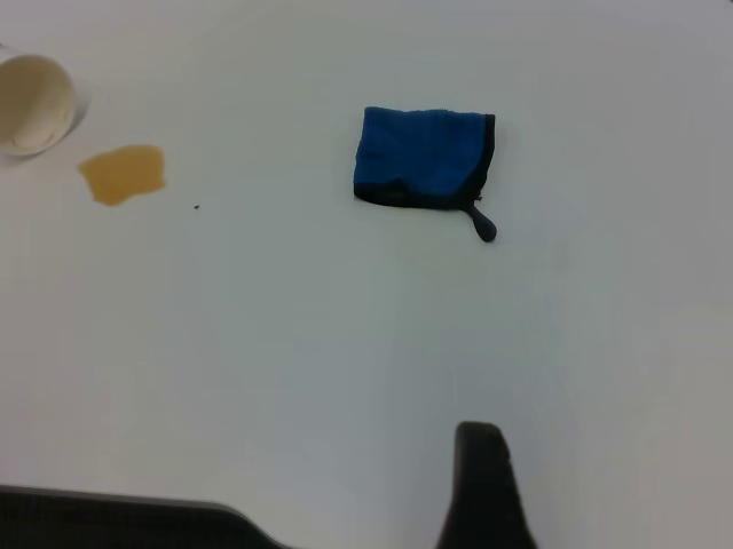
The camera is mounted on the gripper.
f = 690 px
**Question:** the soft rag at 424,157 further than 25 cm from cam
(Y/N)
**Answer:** Y

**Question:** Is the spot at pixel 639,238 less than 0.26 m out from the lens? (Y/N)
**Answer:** N

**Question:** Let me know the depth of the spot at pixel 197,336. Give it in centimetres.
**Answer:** 53.0 cm

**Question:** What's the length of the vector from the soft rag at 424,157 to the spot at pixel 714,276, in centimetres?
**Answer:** 25.3 cm

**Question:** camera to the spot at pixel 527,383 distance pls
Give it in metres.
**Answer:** 0.507 m

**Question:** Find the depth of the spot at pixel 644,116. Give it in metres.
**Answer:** 0.648 m

